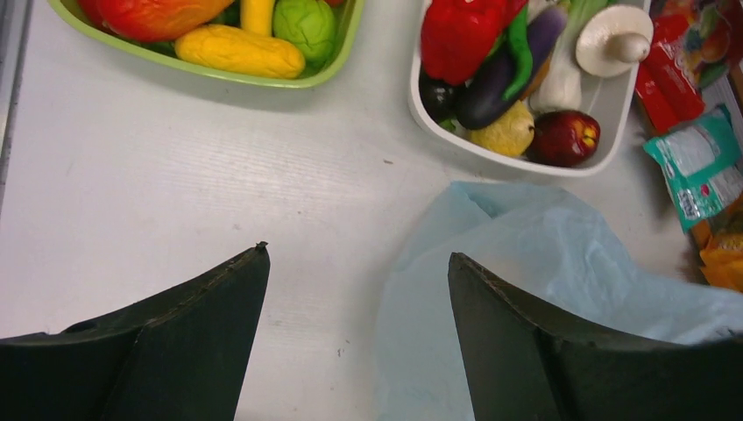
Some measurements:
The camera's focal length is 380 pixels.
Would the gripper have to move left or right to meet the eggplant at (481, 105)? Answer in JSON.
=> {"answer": "right"}
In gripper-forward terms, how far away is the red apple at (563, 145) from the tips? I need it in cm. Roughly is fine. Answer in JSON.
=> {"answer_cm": 26}
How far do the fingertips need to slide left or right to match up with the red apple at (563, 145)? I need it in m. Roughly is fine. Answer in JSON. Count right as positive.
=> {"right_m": 0.23}
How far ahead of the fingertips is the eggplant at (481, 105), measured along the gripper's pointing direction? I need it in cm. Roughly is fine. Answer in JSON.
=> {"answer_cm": 26}
